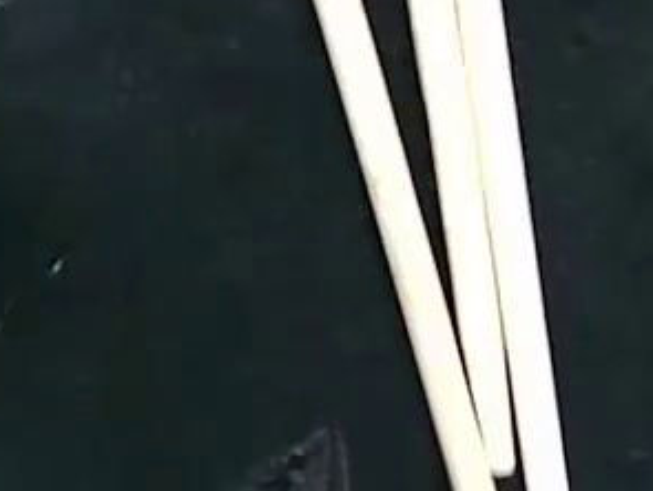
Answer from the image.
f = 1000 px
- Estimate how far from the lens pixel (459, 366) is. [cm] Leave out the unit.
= 13.4
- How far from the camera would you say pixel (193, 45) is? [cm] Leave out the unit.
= 13.2
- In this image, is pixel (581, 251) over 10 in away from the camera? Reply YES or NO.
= NO.
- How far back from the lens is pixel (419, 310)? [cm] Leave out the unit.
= 13.3
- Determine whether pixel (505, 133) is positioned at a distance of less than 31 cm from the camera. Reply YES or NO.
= YES.
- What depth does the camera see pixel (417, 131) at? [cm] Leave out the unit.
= 13.2
